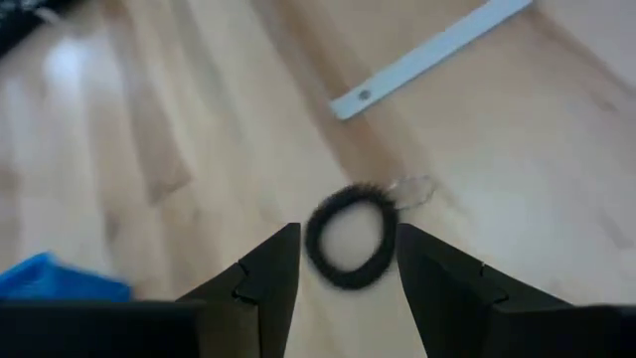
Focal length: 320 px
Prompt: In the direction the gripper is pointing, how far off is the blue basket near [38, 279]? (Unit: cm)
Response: 5.3 cm

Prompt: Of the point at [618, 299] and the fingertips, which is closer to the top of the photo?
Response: the fingertips

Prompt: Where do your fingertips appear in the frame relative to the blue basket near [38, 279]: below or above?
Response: above

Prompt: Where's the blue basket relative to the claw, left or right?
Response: left

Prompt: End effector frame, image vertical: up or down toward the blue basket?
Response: down

